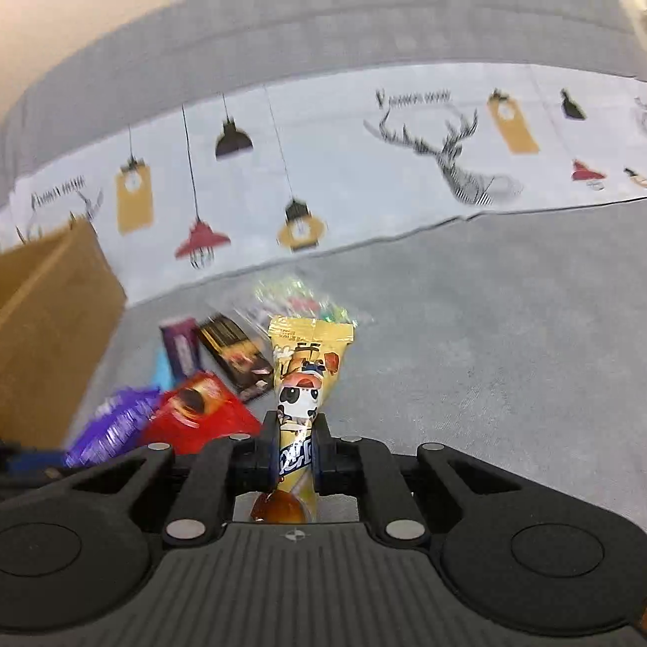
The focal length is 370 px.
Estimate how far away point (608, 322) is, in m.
0.251
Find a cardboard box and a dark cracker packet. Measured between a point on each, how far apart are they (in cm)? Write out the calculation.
Cardboard box: at (5, 358), depth ~ 23.9 cm
Dark cracker packet: at (229, 344), depth ~ 32.9 cm
Difference across the image ~ 18.3 cm
Depth difference = 32.9 - 23.9 = 9.0 cm
Total distance = sqrt(difference across the image**2 + depth difference**2) = sqrt(18.3**2 + 9.0**2) = 20.4 cm
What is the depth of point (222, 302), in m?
0.401
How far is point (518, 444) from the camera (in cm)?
20.9
